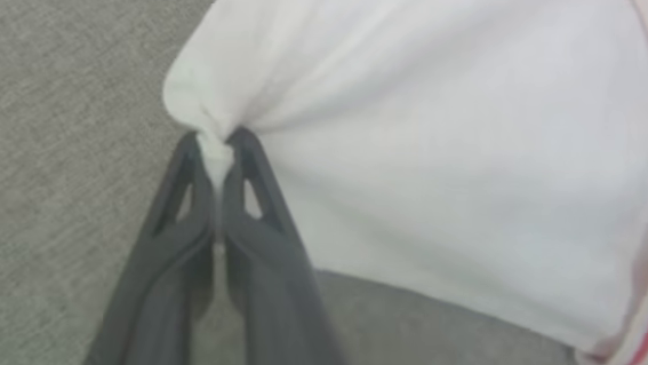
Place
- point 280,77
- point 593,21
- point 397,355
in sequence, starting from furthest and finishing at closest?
point 397,355 → point 593,21 → point 280,77

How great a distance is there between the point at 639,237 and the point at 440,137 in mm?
50

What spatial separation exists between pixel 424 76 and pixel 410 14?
13mm

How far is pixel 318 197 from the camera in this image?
119 millimetres

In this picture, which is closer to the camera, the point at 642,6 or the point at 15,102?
the point at 642,6

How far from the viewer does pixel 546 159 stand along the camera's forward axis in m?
0.12

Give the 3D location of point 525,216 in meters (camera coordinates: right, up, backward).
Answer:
(0.041, -0.007, -0.124)

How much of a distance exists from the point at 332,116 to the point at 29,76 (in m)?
0.10

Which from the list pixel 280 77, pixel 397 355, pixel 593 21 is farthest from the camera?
pixel 397 355

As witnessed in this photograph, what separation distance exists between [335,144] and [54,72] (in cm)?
10.0

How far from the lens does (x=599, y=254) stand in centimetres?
13.1

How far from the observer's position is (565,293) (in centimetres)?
13.4

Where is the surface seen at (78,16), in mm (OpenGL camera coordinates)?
(-79, 53, -168)

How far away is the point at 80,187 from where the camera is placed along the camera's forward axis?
0.493 ft

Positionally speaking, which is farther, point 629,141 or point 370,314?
point 370,314

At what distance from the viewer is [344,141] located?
11.3cm

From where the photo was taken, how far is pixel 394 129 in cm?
11.4

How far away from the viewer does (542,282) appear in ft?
0.43

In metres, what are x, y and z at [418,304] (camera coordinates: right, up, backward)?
(0.024, -0.031, -0.154)

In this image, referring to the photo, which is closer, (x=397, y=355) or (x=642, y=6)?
(x=642, y=6)

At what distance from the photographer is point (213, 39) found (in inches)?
4.15

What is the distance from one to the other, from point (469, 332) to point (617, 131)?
62mm
